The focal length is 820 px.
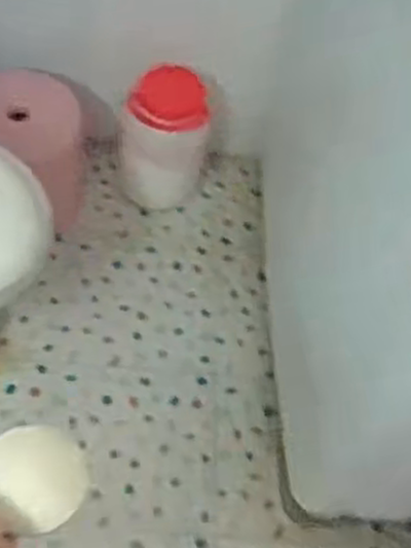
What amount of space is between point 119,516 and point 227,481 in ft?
0.653

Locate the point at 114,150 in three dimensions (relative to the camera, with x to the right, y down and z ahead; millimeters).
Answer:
(-187, -253, 1665)

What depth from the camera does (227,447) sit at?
148.2 centimetres

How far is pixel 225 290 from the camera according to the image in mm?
1663

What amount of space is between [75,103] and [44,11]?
0.181 metres

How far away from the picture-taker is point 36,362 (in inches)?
59.43

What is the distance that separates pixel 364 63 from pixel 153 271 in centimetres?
56.9

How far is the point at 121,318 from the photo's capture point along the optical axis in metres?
1.597

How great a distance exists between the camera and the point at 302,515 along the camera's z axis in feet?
4.617

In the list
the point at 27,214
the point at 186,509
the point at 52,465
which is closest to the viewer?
the point at 52,465

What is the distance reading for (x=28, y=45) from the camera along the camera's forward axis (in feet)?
5.055

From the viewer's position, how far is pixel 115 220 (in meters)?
1.678

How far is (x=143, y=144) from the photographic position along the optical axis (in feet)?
5.293

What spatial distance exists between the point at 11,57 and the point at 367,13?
67.0 cm

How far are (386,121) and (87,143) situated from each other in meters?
0.585

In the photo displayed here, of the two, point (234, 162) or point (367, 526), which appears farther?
point (234, 162)

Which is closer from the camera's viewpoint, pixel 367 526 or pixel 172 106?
pixel 367 526

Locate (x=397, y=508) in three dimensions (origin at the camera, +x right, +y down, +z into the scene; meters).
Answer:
(0.354, 0.434, 1.548)

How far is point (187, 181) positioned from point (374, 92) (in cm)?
40.3

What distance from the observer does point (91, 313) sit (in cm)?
158.9

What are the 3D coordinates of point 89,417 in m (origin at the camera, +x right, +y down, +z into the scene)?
(-0.208, 0.258, 1.462)

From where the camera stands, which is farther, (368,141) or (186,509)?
(368,141)

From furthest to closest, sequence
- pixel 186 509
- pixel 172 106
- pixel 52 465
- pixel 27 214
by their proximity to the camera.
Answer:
pixel 172 106
pixel 186 509
pixel 27 214
pixel 52 465
